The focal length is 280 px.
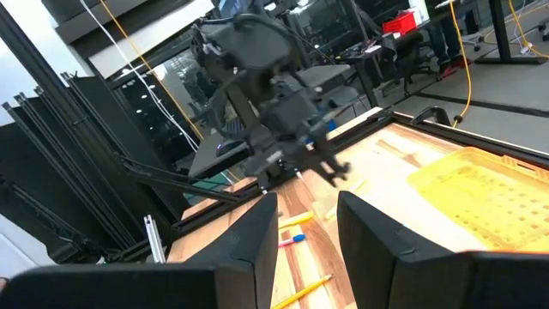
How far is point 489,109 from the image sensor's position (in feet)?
7.305

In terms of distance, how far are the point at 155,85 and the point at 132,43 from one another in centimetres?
51.4

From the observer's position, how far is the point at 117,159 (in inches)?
27.59

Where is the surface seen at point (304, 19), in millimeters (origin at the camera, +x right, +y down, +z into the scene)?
(325, -1764, 3620)

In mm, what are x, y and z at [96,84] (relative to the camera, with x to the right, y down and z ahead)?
(-1744, -658, 2606)

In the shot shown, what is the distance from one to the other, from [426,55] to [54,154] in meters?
4.172

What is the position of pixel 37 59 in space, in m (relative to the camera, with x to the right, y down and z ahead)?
(-0.542, -0.210, 0.611)

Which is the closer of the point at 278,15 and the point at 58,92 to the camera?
the point at 58,92

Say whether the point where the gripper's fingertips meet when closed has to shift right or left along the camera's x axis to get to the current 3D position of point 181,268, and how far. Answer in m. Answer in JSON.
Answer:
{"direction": "left", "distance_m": 0.023}

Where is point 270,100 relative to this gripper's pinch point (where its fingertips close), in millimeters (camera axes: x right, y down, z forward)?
(-23, -89, 258)

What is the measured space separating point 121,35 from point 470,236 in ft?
12.044

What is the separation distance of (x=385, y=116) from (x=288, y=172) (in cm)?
32.6

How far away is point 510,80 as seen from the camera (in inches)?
96.96

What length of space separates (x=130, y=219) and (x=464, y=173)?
2942mm

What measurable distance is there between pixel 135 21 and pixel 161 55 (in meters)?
0.421

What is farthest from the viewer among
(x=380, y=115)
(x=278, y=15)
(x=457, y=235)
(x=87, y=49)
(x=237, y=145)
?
(x=87, y=49)

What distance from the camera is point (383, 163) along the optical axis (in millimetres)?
629

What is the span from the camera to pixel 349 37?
11.472ft

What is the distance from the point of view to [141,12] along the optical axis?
299.4 centimetres

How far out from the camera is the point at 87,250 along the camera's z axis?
76.6 centimetres

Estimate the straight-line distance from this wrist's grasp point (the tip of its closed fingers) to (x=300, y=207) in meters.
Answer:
0.538

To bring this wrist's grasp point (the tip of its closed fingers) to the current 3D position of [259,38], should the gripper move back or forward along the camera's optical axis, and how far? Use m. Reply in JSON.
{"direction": "forward", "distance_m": 0.219}

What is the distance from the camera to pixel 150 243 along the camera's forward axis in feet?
2.402

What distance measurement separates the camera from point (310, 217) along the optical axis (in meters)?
0.581

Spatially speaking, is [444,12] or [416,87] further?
[416,87]

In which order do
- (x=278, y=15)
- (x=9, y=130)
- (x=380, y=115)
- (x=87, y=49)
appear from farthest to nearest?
1. (x=87, y=49)
2. (x=9, y=130)
3. (x=278, y=15)
4. (x=380, y=115)

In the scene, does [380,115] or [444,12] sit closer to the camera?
[380,115]
